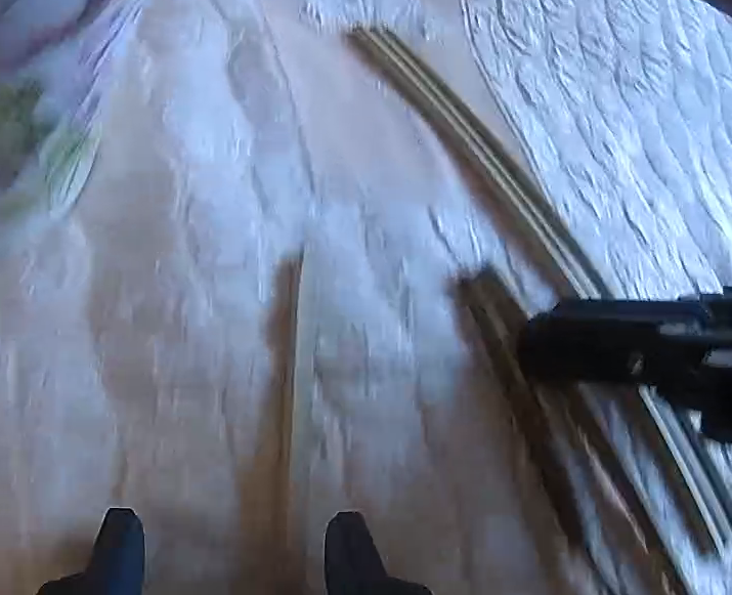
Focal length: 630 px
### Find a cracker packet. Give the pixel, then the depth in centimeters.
I don't see the cracker packet anywhere in the frame.

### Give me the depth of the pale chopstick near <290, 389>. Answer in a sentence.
The range from the camera to the pale chopstick near <290, 389> is 15.2 cm.

